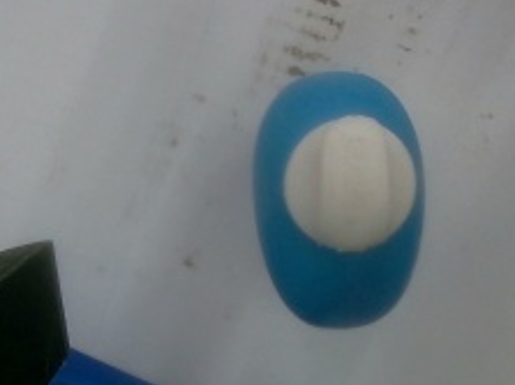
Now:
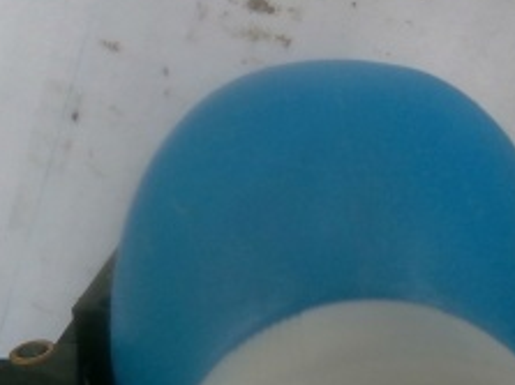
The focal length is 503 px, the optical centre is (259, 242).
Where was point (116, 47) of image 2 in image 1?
[202, 98]
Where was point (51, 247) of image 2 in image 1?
[153, 234]
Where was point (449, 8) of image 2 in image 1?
[418, 68]
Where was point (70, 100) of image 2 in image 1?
[171, 133]
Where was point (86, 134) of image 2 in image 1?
[180, 155]
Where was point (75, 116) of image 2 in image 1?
[173, 144]
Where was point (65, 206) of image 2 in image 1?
[164, 204]
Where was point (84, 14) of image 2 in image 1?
[182, 79]
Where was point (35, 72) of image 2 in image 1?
[149, 116]
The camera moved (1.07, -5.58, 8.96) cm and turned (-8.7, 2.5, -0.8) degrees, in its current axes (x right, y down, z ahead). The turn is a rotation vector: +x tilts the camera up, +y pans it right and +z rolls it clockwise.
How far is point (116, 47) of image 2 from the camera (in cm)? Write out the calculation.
Match in image 1: (202, 98)
Lens distortion: small
Corrected for the turn = (202, 98) rotated by (8.7, -2.5, 0.8) degrees = (178, 9)
Shift in x = 178 − 116 = 62 px
Pixels from centre = 178 − 259 = -81 px
Depth = (focal length × move right − pixels from centre × move ahead) / shift = (503 × 1.07 − (-81) × 8.96) / 62 = (538.21 − (-725.76)) / 62 = 1263.97 / 62 = 20.4 cm
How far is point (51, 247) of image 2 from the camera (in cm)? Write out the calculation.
Match in image 1: (153, 234)
Lens distortion: small
Corrected for the turn = (153, 234) rotated by (8.7, -2.5, 0.8) degrees = (129, 155)
Shift in y = 155 − 247 = -92 px
Pixels from centre = 155 − 242 = -87 px
Depth = (focal length × move down − pixels from centre × move ahead) / shift = (503 × (-5.58) − (-87) × 8.96) / (-92) = (-2806.74 − (-779.52)) / (-92) = -2027.22 / (-92) = 22.0 cm
